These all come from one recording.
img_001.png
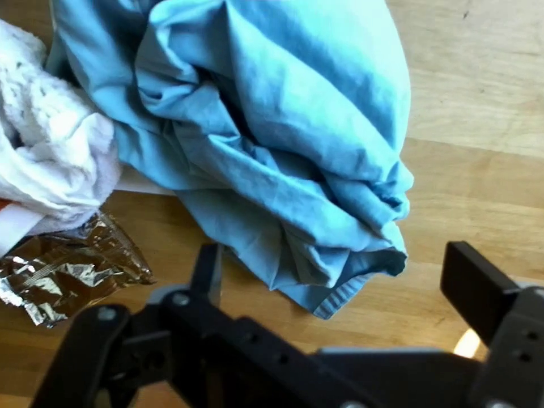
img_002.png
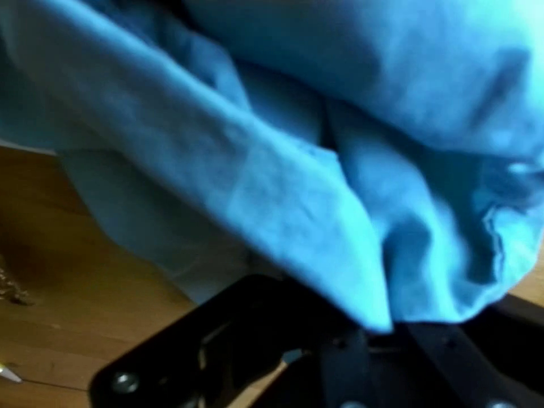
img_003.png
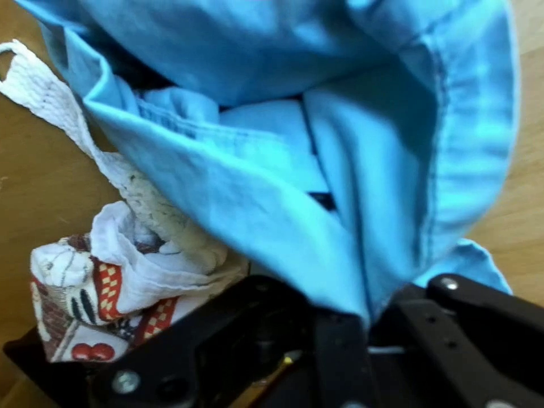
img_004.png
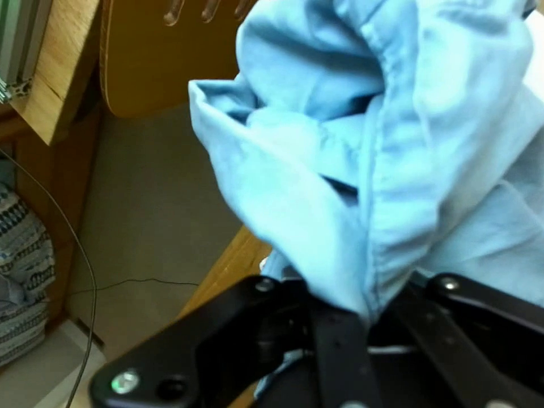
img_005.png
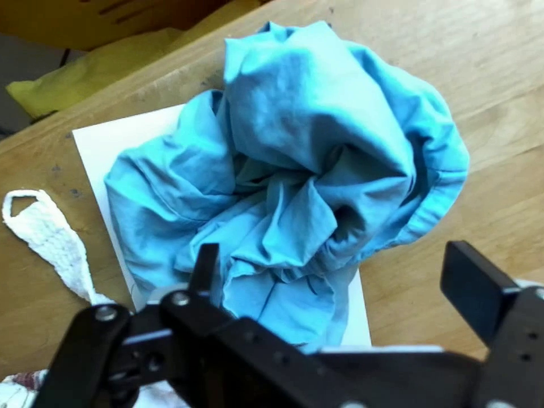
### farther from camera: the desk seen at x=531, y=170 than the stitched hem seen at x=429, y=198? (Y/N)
Y

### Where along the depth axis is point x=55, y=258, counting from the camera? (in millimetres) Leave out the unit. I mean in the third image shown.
361

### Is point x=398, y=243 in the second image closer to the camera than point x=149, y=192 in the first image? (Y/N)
Y

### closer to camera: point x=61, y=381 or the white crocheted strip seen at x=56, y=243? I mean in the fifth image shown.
point x=61, y=381

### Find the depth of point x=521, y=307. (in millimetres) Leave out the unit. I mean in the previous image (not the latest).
110

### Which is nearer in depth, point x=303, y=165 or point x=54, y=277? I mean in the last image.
point x=303, y=165

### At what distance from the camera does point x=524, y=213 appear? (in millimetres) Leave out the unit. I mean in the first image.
361

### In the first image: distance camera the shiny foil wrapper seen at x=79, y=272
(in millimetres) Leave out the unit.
406

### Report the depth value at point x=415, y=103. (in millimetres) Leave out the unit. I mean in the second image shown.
95

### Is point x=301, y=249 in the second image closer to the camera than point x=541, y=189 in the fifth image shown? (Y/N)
Y

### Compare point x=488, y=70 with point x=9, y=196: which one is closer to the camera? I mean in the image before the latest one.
point x=488, y=70

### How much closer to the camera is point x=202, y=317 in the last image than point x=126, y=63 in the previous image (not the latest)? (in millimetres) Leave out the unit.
252

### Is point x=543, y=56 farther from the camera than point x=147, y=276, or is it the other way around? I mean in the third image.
point x=147, y=276

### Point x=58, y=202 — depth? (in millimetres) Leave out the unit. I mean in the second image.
223

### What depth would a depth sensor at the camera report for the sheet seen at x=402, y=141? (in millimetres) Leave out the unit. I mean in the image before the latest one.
105

